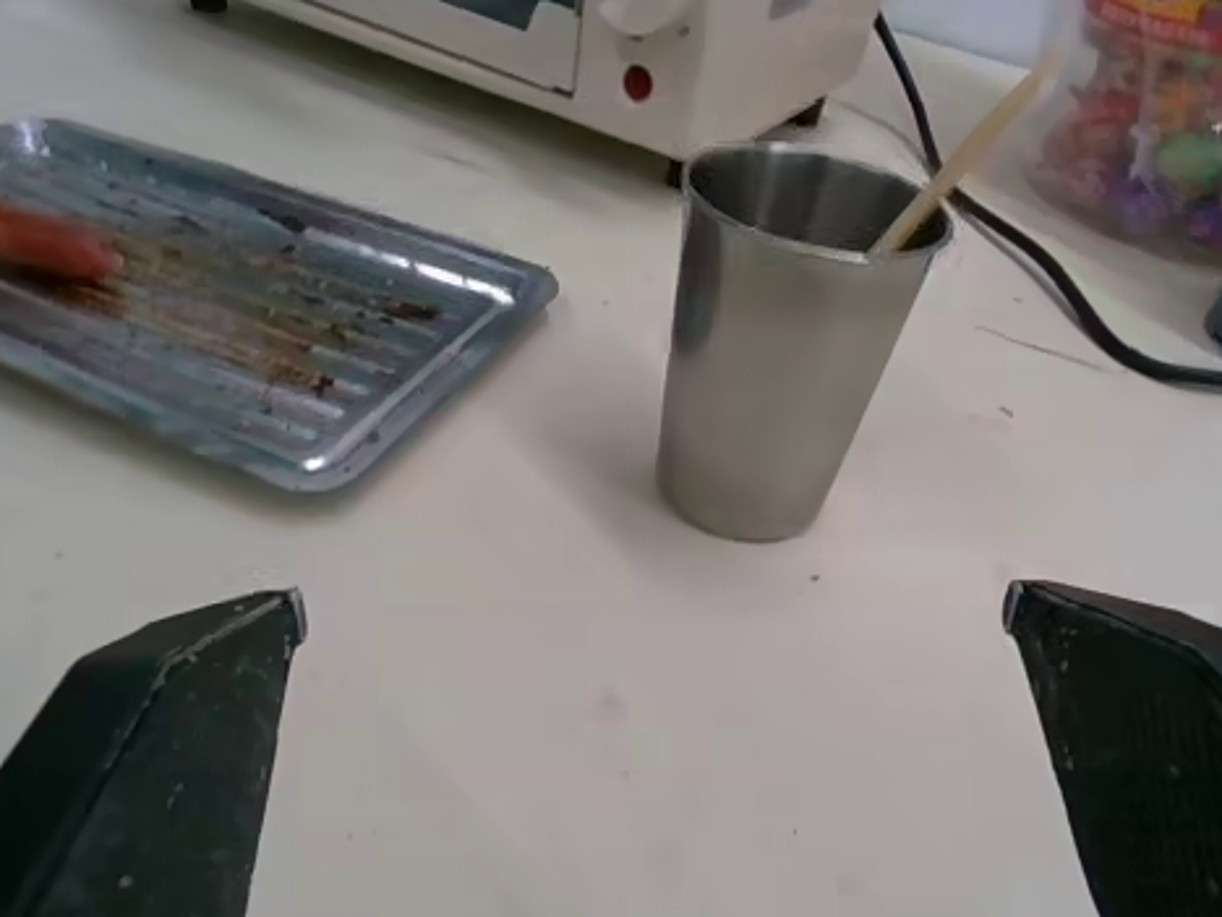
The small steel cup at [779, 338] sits 236 mm from the camera.
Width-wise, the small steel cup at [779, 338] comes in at 52 mm.
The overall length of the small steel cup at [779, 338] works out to 99 mm.
